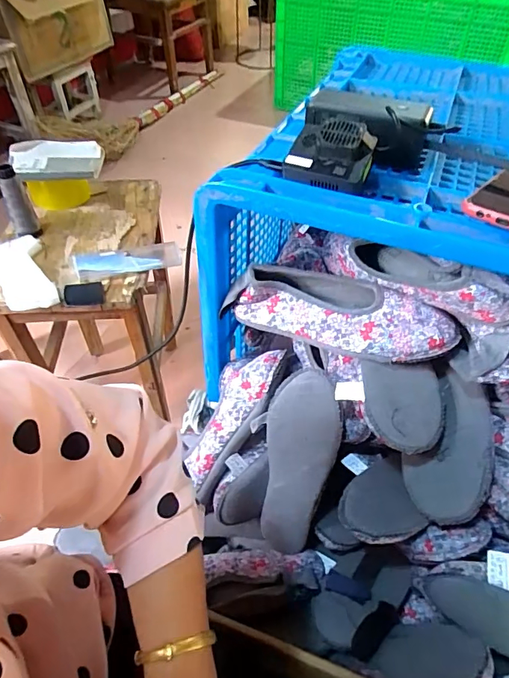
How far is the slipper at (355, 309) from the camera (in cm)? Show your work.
Opposite edges: (231, 286), (459, 342)
Physical size parallel to the image plane ≈ 27.0 cm
Size in pixels = √((459 - 231)² + (342 - 286)²) = 235 px
Focal length ≈ 450 px
Depth = focal length × physical size / size in pixels = 450 × 27.0 / 235 = 51.7 cm
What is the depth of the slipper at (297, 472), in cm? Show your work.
Opposite edges: (307, 368), (296, 553)
Physical size parallel to the image plane ≈ 23.6 cm
Size in pixels = √((307 - 296)² + (553 - 368)²) = 185 px
Depth = focal length × physical size / size in pixels = 450 × 23.6 / 185 = 57.4 cm
